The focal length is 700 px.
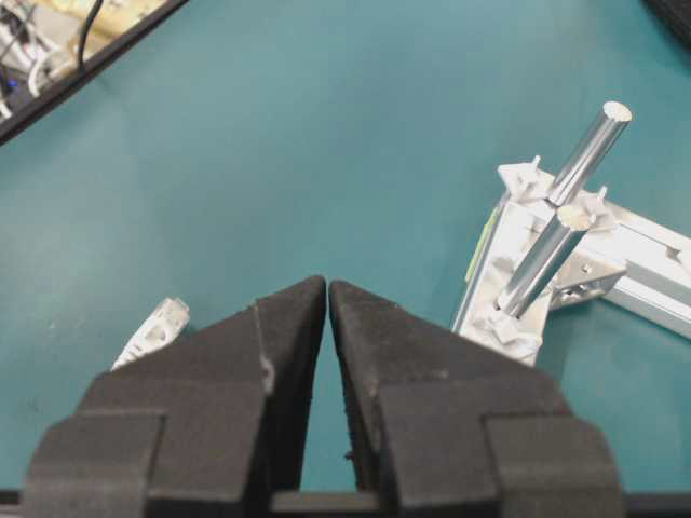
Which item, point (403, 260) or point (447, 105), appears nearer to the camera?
point (403, 260)

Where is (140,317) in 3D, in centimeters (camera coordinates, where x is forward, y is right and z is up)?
(26.3, -7.5, -1.8)

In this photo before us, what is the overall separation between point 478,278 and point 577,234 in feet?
0.188

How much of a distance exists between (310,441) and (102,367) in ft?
0.256

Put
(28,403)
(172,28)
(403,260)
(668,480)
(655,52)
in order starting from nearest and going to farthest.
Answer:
1. (28,403)
2. (668,480)
3. (403,260)
4. (172,28)
5. (655,52)

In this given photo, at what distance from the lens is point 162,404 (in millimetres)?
81

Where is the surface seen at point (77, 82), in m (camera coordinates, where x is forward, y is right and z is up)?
(0.333, -0.126, 0.089)

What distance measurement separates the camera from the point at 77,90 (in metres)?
0.332

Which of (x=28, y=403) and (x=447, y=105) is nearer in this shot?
(x=28, y=403)

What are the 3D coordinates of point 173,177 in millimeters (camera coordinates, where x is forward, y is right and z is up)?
(310, -74, 41)

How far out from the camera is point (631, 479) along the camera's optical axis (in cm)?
26.2

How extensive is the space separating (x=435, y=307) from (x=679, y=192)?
17.2 cm

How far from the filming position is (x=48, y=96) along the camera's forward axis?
1.053 feet

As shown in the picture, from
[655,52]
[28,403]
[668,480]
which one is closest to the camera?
[28,403]

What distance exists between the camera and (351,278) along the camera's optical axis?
0.964 feet

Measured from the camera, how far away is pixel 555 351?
0.958 feet

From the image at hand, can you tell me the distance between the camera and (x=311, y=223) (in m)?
0.309

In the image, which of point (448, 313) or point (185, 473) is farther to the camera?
point (448, 313)

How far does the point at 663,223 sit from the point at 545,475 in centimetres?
32.0

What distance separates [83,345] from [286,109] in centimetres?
16.2

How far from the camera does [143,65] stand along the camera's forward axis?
0.352m

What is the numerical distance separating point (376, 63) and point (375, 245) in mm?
134

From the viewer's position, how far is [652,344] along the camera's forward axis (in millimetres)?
304
